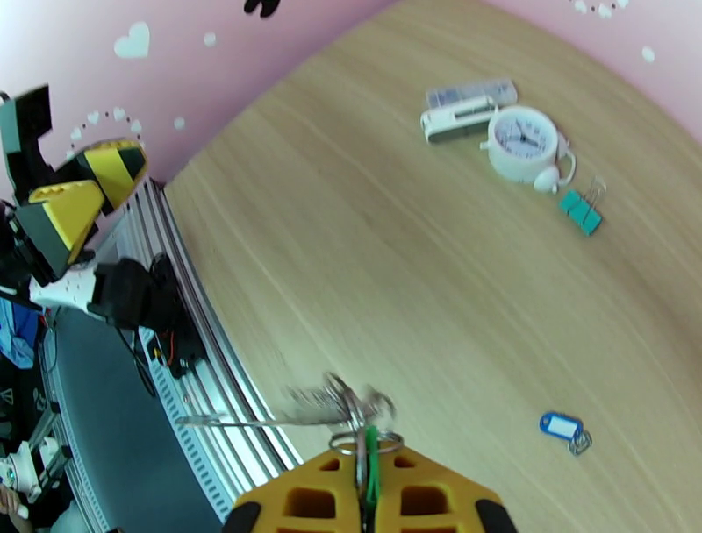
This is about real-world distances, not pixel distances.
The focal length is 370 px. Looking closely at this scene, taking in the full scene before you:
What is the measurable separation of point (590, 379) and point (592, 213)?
17.8cm

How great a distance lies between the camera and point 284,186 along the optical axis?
497 mm

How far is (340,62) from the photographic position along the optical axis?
1.820 feet

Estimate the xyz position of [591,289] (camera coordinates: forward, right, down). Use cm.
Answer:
(33.6, 24.3, 1.5)

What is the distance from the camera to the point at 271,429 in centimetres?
39.5

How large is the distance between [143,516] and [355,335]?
1.559 feet

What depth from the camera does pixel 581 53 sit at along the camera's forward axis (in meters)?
0.427

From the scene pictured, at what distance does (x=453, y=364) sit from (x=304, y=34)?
0.647 metres

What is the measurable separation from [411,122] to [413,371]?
1.056 ft

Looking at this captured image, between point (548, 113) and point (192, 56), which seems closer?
point (548, 113)

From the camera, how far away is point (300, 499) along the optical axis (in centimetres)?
6.8

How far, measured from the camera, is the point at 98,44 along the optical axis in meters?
0.363

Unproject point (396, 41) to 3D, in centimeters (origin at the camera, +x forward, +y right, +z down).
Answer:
(53.6, 5.5, -40.4)

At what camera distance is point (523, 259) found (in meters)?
0.370

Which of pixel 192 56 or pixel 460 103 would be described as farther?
pixel 192 56

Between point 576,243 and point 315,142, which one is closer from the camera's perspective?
point 576,243

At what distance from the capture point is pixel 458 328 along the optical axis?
0.370 metres

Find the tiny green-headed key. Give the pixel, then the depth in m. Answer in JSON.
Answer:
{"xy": [371, 461], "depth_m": 0.071}
